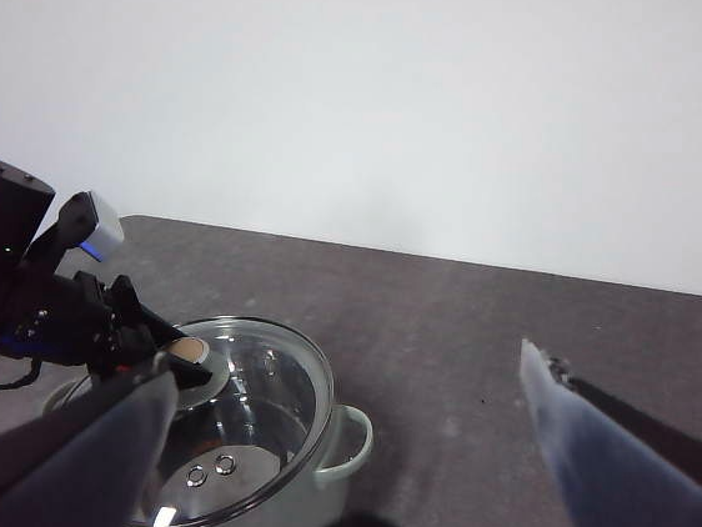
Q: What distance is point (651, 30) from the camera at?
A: around 25 in
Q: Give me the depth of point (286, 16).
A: around 31 in
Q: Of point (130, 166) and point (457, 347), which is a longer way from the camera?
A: point (130, 166)
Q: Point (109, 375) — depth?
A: around 16 in
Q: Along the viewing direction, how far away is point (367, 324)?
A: around 30 in
